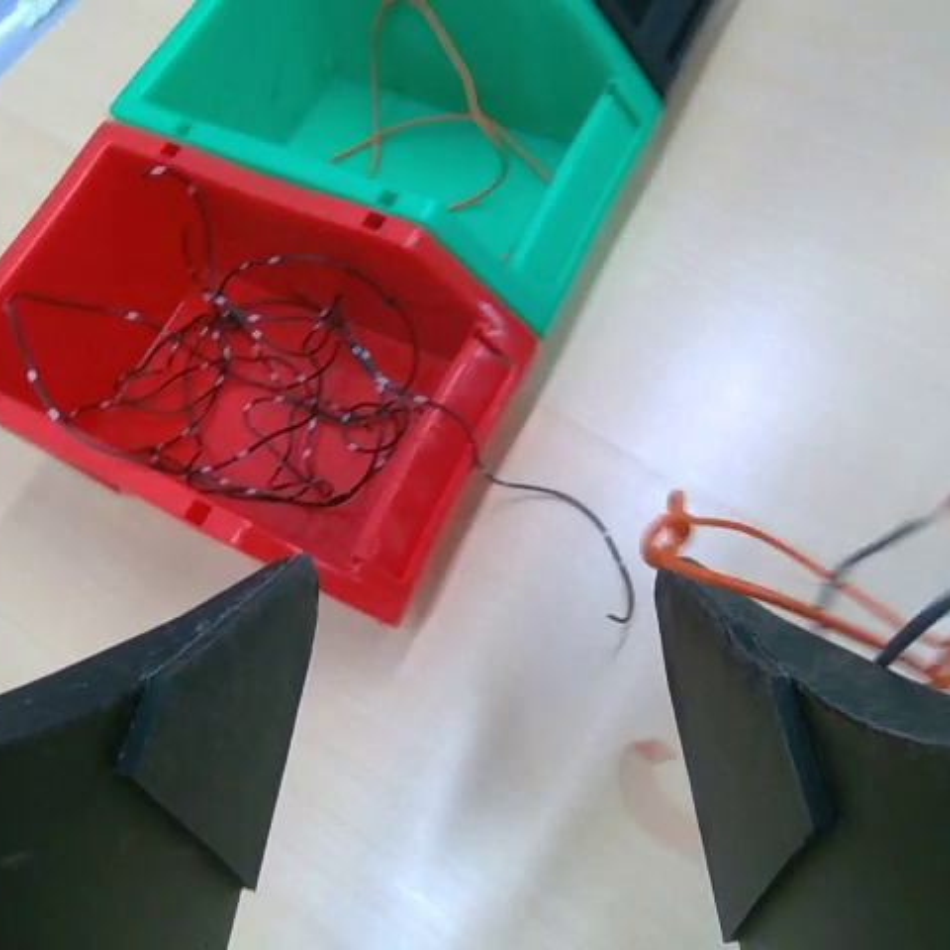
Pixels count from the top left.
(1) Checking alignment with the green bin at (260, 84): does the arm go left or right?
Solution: Left
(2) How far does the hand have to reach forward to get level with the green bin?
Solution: About 26.8 centimeters
